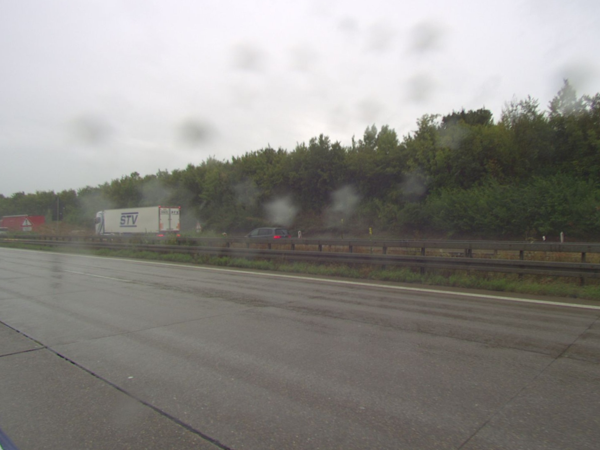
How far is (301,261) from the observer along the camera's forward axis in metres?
16.0

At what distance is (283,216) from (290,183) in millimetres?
4173

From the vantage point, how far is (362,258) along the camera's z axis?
13.0 m

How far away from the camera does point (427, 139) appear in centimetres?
4213

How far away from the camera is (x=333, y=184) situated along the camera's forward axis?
49.2 meters

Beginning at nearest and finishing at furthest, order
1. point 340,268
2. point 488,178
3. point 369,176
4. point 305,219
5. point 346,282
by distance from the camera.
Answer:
1. point 346,282
2. point 340,268
3. point 488,178
4. point 369,176
5. point 305,219

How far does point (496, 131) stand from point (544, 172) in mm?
5613

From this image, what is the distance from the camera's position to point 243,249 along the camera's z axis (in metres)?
18.4

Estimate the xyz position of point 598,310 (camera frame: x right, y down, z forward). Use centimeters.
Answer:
(611, 170, 826)

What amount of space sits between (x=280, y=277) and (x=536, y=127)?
1232 inches

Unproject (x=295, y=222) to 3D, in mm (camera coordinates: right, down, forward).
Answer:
(-498, -306, 50099)

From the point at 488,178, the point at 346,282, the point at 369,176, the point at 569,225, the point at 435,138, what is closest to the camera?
the point at 346,282

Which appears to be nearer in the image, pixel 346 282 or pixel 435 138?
pixel 346 282

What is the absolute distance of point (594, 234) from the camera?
28.9 m

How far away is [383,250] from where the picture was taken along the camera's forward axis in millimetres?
13855

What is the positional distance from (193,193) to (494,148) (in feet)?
154

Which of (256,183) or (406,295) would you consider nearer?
(406,295)

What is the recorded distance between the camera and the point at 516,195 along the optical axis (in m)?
32.5

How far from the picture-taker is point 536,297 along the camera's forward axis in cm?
903

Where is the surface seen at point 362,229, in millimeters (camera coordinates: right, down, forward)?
(6451, 441, 43159)

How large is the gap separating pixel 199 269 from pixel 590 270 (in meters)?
12.7

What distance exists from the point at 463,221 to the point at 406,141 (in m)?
15.1

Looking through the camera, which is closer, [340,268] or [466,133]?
[340,268]
